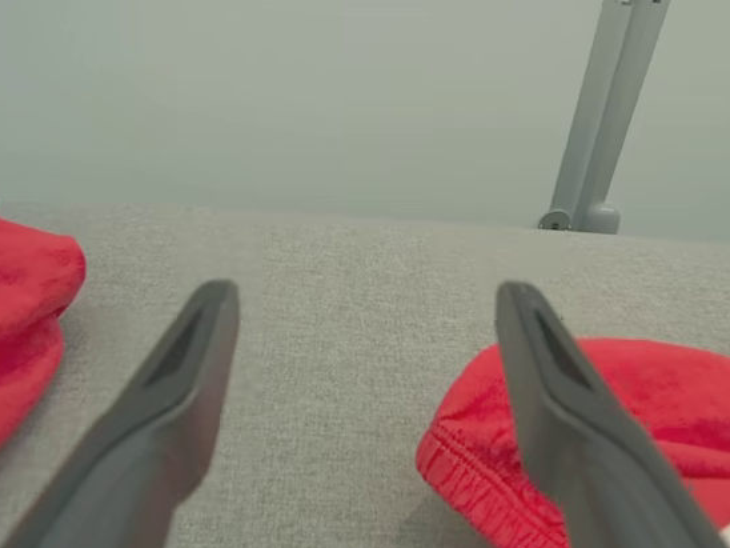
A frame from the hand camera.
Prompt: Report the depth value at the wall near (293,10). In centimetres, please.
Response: 62.4 centimetres

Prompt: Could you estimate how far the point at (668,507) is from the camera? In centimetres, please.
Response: 6.7 centimetres

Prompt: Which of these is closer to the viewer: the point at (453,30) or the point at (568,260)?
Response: the point at (568,260)

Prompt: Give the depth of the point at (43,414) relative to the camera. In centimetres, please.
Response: 25.6 centimetres

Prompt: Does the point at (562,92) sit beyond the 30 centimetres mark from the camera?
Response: yes

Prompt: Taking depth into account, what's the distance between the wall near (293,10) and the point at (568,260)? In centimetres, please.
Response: 38.6 centimetres

